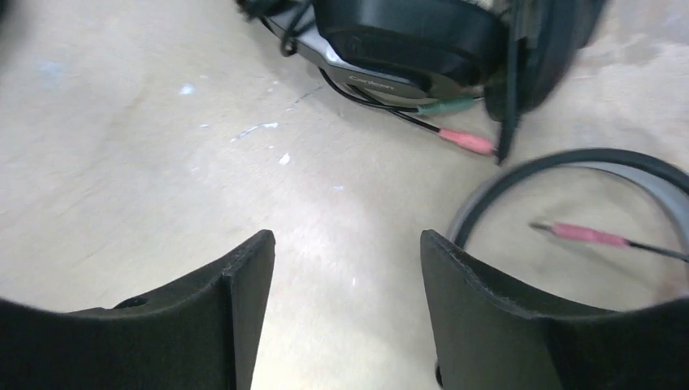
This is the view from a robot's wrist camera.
Prompt: What advance is still needed to bring the fingertips level with the large black over-ear headphones in centimeters?
Response: 5.4cm.

Prompt: What advance is still needed to bring the fingertips level with the round padded earcup at (546,60) in centimeters?
Response: 4.7cm.

Prompt: Which side would I find the round padded earcup at (546,60) on relative to my fingers, left or right?
Response: Right.

